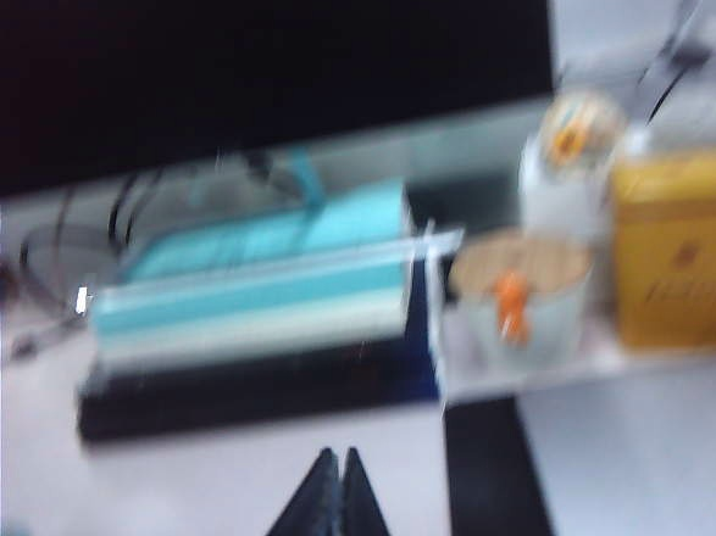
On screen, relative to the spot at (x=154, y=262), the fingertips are lower.
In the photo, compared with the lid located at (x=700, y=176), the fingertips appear lower.
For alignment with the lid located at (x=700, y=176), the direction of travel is right.
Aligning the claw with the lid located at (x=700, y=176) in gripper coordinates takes 20.5 cm to the right and 7.5 cm down.
